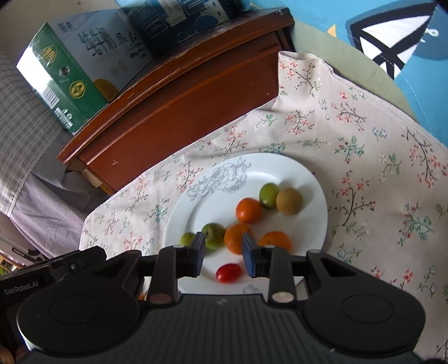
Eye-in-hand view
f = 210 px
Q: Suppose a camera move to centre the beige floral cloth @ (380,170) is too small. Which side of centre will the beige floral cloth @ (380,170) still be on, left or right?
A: Right
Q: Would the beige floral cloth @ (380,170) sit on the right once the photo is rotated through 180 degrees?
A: No
